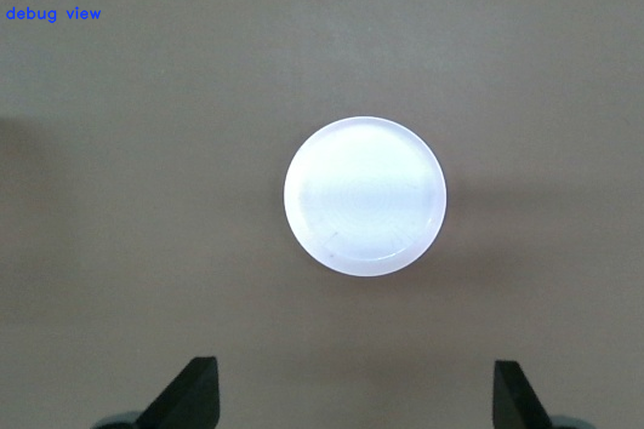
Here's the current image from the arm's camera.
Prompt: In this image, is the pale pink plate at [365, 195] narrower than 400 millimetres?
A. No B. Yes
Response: B.

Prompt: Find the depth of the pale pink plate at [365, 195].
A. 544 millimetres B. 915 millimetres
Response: A.

